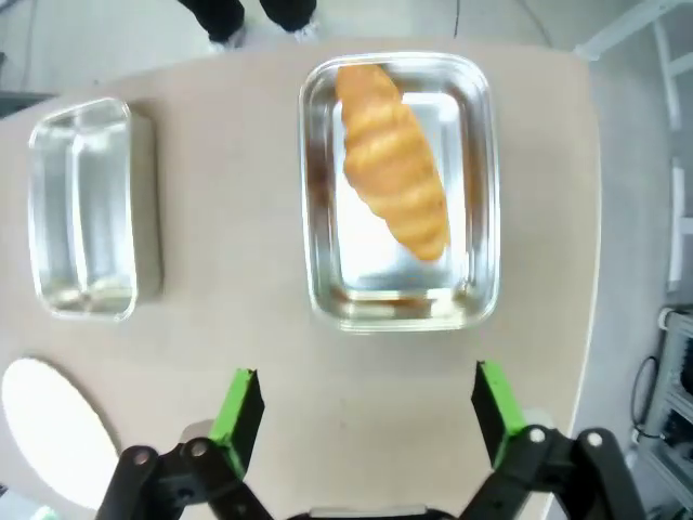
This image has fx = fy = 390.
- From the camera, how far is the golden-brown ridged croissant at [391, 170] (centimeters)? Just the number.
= 22.7
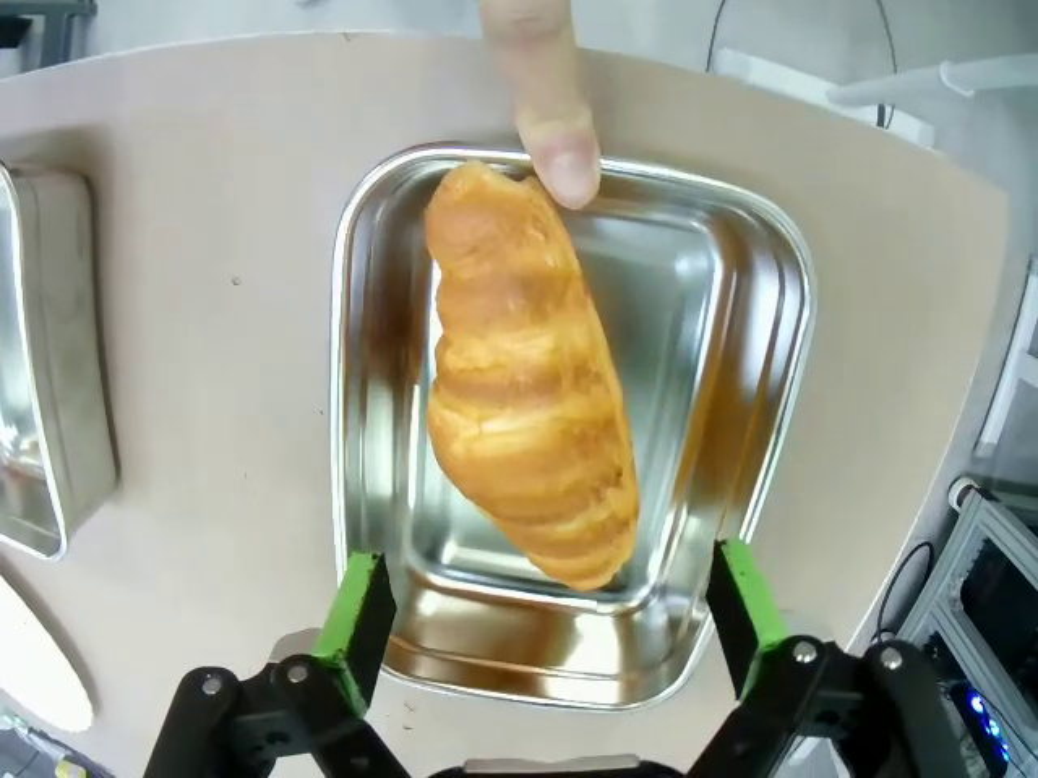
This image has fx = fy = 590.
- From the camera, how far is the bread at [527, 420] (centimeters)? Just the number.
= 13.9
